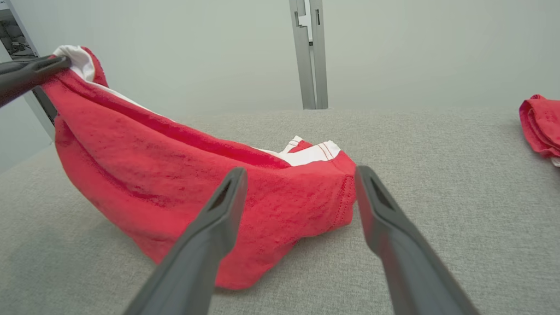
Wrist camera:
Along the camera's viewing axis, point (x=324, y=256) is 221 millimetres out.
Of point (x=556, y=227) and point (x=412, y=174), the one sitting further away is point (x=412, y=174).
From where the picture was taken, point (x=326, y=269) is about 212 millimetres away.
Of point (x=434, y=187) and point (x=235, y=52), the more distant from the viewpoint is point (x=235, y=52).
